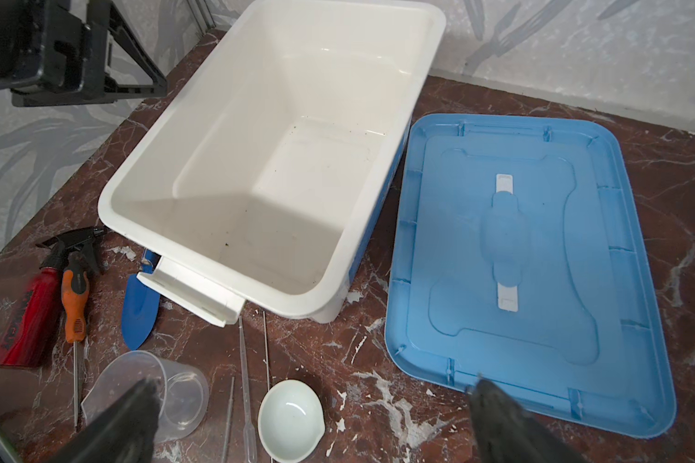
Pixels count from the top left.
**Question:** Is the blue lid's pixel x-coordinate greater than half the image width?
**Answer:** yes

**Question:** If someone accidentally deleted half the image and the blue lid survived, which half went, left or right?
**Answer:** left

